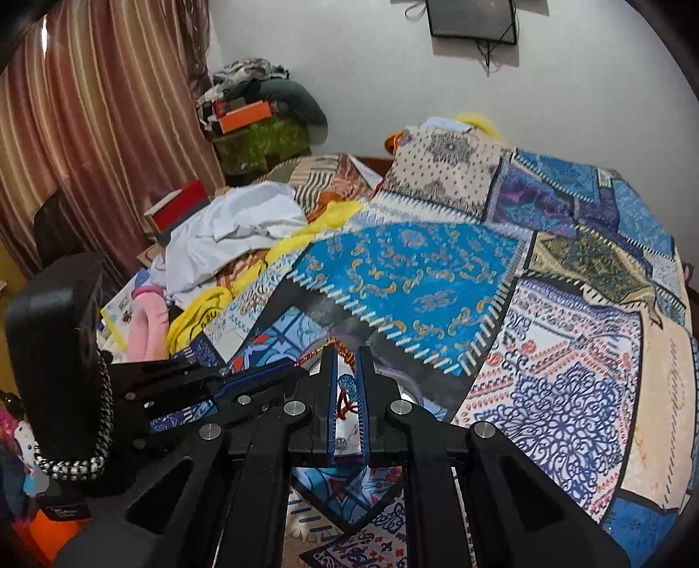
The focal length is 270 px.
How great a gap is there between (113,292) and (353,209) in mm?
1568

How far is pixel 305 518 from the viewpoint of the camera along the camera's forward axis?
13.3cm

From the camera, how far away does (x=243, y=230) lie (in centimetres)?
65.1

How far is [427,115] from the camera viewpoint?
1.130 meters

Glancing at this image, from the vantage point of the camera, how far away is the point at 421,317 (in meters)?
0.246

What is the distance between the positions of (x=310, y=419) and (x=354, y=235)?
262 mm

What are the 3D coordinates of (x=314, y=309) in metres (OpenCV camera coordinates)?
(-0.026, 0.020, 0.261)

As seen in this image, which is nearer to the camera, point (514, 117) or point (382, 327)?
point (382, 327)

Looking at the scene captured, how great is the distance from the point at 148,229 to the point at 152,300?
114.2 cm

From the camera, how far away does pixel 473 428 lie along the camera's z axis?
64 millimetres

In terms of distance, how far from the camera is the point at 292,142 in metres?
1.441

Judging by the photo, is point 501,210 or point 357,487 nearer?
point 357,487

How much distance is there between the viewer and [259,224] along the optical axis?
2.192 feet

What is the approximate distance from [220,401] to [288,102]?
1.569 metres

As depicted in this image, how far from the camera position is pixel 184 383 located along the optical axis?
12.9 cm

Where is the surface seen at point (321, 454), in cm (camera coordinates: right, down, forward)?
(-0.5, 4.6, 6.5)

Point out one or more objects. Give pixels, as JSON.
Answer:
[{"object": "curtain", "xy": [88, 131]}, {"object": "beaded band", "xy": [70, 463]}]

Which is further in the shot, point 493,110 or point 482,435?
point 493,110
